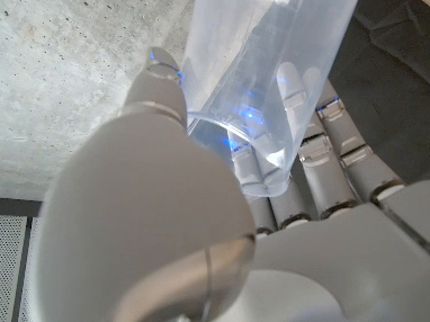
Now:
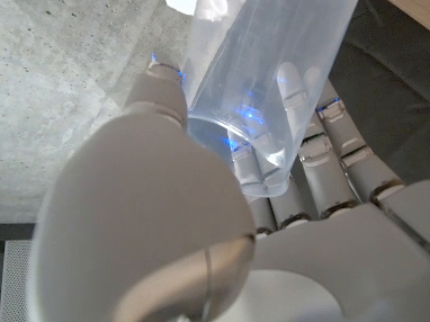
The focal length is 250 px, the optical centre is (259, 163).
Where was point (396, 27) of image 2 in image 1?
out of view
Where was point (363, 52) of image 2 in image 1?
[398, 62]
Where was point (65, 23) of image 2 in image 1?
[101, 14]
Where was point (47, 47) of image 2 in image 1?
[82, 37]
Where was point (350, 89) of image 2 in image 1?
[380, 101]
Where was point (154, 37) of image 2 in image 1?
[184, 32]
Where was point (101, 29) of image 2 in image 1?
[134, 22]
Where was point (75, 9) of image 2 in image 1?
[111, 1]
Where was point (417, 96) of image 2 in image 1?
out of view
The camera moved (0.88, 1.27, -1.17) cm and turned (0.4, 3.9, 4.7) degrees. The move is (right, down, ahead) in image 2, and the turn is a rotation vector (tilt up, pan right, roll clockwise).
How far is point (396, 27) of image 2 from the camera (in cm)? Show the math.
In image 1: out of view, so can't triangulate
Depth by eye ≈ 50.3 cm
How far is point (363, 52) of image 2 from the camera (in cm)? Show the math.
In image 1: (398, 62)
Lens distortion: small, but non-square pixels can throw off triangulation
Depth by eye ≈ 54.1 cm
